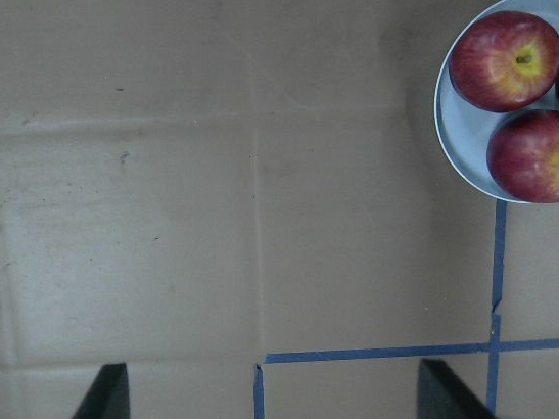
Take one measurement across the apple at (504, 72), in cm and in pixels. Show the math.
True span ≈ 7.7 cm
Opposite edges: (504, 11), (504, 111)
Span in pixels = 111 - 11 = 100 px
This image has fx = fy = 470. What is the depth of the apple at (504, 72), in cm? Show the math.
Distance from the camera = focal length × true span / span in pixels = 470 × 7.7 / 100 = 36.2 cm
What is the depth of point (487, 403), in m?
0.487
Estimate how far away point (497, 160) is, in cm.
41.1
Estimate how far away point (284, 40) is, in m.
0.423
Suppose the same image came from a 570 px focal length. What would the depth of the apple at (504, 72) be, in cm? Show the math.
Distance from the camera = focal length × true span / span in pixels = 570 × 7.7 / 100 = 43.9 cm
